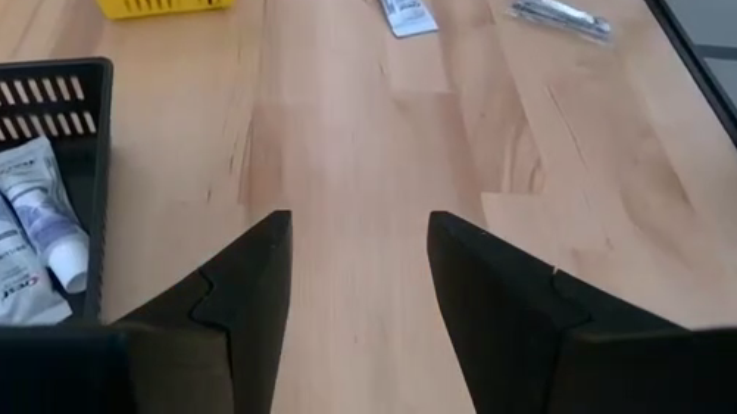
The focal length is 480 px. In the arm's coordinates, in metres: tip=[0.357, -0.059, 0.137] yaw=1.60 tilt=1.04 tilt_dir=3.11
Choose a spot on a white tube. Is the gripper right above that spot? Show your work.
White tube: at (19, 168)
Going straight down, the gripper lands at: (313, 388)
Error right in the picture ≈ -0.155 m
Error up in the picture ≈ 0.096 m
Picture right, in the arm's axes = (cos(yaw), sin(yaw)) = (cos(1.60), sin(1.60)) = (-0.029, 1.000)
Picture up, in the arm's axes = (-sin(yaw), cos(yaw)) = (-1.000, -0.029)
Move = error right × picture right + error up × picture up = -0.155 × (-0.029, 1.000) + 0.096 × (-1.000, -0.029) = (-0.092, -0.158) m
Goal = tip + move = (0.357, -0.059) + (-0.092, -0.158) = (0.265, -0.217) m
Distance to move = √((-0.092)² + (-0.158)²) = 0.183 m
Lined up (within 0.02 m)? 0.183 ≥ 0.02, so no
